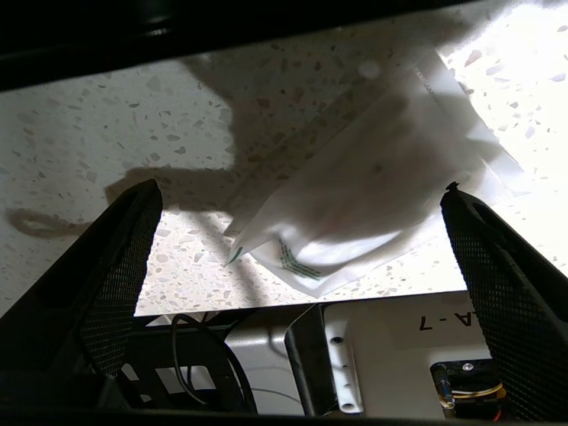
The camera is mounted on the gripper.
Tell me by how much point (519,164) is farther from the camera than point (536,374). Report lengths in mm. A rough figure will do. 49
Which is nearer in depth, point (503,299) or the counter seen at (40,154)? point (503,299)
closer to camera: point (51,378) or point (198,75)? point (51,378)
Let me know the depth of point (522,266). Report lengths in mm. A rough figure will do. 93
